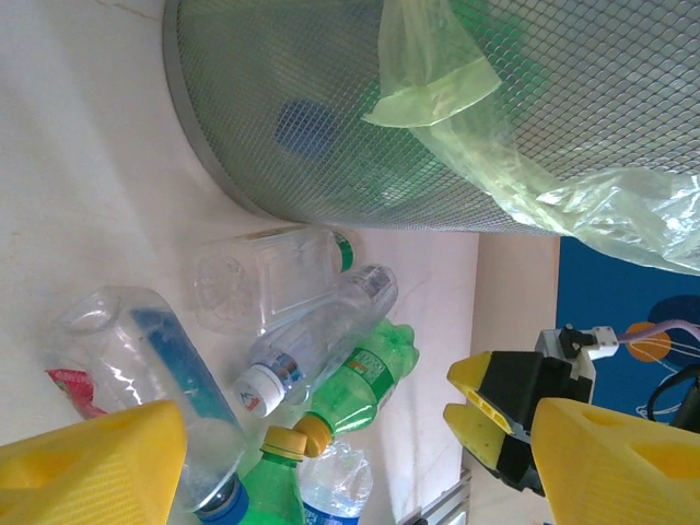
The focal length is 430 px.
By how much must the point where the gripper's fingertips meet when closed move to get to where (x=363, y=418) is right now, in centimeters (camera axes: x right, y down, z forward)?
(0.9, 9.5, 26.3)

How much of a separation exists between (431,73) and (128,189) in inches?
7.09

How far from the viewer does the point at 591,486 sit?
72 mm

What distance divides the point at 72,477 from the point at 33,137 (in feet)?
0.660

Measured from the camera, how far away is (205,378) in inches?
9.41

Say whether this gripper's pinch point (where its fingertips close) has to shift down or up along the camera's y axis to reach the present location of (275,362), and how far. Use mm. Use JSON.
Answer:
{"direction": "down", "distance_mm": 34}

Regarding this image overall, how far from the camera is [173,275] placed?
0.877ft

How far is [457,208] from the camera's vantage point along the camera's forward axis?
0.720 feet

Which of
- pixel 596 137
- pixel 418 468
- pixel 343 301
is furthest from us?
pixel 418 468

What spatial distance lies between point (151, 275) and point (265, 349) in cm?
9.2

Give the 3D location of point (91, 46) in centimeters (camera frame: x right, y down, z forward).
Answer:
(-13.6, -11.3, 22.3)

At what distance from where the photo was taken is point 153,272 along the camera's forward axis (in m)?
0.256

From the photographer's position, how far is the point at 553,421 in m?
0.084

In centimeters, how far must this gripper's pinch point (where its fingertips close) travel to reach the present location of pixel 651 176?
10.7

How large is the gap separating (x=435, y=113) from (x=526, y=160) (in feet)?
0.130

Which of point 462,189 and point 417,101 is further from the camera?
point 462,189

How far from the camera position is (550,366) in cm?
31.6

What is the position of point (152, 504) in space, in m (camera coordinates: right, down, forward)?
(-0.038, 0.046, 0.081)

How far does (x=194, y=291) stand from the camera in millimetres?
279

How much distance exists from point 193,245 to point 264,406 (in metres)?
0.116

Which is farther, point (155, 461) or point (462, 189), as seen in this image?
point (462, 189)

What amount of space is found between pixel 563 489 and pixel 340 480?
29.1cm

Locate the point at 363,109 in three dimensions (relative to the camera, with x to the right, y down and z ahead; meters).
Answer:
(0.006, -0.068, 0.192)

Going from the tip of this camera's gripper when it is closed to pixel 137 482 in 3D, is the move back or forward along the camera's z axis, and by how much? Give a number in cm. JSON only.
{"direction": "back", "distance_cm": 1.7}

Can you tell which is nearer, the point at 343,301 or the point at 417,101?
the point at 417,101

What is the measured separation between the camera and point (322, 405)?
1.137 ft

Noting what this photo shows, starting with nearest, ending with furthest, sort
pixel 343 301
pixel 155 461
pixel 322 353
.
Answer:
pixel 155 461, pixel 322 353, pixel 343 301
